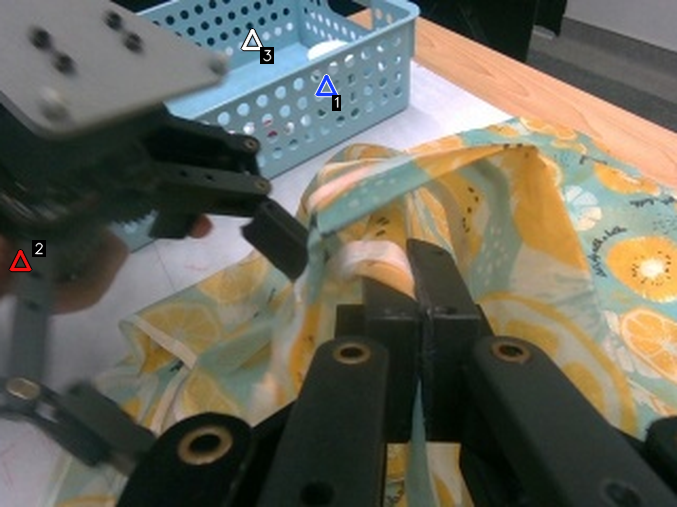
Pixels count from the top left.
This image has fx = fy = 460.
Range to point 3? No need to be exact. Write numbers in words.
Forty-nine centimetres

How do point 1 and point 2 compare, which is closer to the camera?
Point 2

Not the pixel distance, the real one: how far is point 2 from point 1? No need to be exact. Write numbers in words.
Twenty-five centimetres

